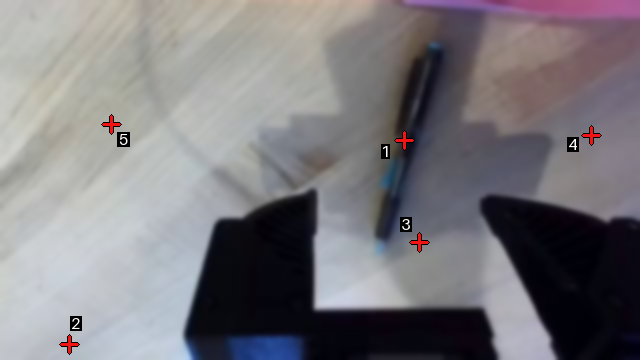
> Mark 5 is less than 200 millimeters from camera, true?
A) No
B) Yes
A
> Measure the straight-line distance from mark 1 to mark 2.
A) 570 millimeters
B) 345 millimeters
B
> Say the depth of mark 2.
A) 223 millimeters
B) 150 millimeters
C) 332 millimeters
C
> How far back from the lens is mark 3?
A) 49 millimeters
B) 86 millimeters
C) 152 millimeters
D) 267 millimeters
D
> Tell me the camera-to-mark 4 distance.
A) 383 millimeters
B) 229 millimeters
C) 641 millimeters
B
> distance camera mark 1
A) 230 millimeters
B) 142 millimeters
A
